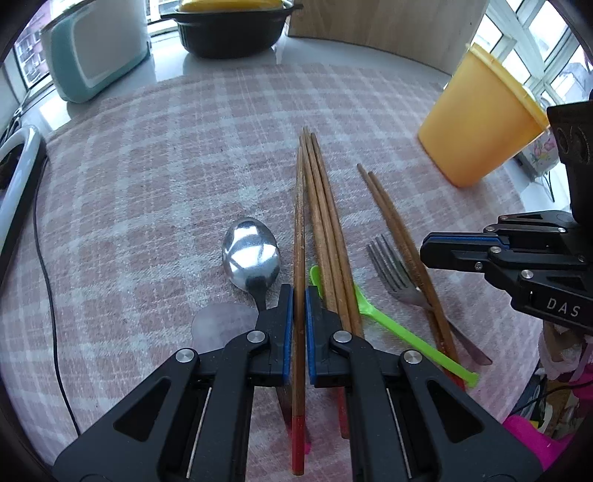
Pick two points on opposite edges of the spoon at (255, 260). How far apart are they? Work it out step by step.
Physical size ~ 3.6 cm
Edge pixels: (232, 282), (276, 241)
Size in the image = sqrt((276 - 232)**2 + (282 - 241)**2) = 60 px
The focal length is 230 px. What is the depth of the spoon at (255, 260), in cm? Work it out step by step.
Depth = focal length * physical size / size in the image = 230 * 3.6 / 60 = 13.8 cm
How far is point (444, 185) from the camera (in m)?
0.207
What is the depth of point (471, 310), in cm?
15.8
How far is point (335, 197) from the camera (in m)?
0.169
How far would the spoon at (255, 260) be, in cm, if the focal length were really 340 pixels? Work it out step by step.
Depth = focal length * physical size / size in the image = 340 * 3.6 / 60 = 20.4 cm
